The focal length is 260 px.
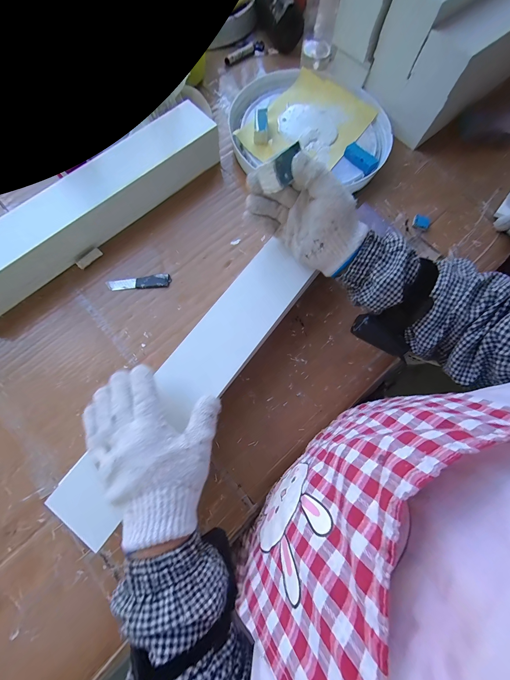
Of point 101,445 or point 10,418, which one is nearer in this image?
point 101,445

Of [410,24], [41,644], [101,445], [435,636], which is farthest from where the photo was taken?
[410,24]

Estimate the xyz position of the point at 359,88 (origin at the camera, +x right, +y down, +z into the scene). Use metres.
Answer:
(0.218, -0.522, 0.537)

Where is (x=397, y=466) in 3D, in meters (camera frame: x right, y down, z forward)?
(0.084, 0.076, 0.154)

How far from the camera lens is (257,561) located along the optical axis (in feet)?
0.74

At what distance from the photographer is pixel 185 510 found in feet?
0.74

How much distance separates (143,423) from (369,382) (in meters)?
0.33

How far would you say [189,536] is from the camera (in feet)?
0.74

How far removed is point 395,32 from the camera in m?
0.45

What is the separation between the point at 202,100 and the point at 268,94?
5.47 inches

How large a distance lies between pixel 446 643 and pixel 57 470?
443mm

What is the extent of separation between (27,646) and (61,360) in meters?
0.35

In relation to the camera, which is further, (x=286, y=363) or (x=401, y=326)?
(x=286, y=363)

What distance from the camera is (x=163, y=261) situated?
1.472 feet

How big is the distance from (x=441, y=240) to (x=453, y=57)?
275 mm

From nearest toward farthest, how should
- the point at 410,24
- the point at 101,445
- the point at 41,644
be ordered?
1. the point at 101,445
2. the point at 41,644
3. the point at 410,24

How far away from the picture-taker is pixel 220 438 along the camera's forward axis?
37.8 centimetres

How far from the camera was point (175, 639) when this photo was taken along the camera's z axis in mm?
192

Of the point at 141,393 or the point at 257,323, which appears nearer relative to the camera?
the point at 141,393

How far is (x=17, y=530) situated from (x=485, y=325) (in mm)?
621

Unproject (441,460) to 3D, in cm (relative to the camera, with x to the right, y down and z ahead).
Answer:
(10.1, 6.5, 14.1)

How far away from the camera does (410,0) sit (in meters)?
0.41

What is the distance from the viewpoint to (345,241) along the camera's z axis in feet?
0.96
